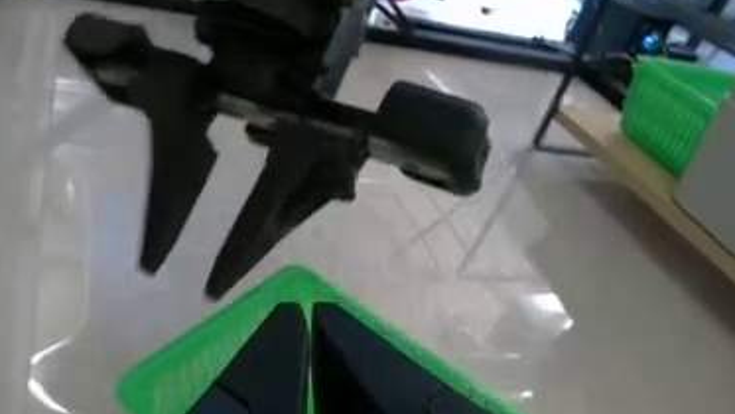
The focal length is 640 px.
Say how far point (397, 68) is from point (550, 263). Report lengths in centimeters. They're about 32.4 centimeters apart.
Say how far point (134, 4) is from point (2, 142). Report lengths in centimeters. They're about 30.9 centimeters apart.
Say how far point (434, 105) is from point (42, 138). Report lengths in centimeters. They're about 29.6 centimeters apart.
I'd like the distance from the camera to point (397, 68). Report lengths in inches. It's roughly 28.7 inches from the lens.
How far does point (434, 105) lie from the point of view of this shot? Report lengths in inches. The camera is 9.9 inches from point (434, 105).
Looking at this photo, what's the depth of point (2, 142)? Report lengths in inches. Roughly 15.7 inches.
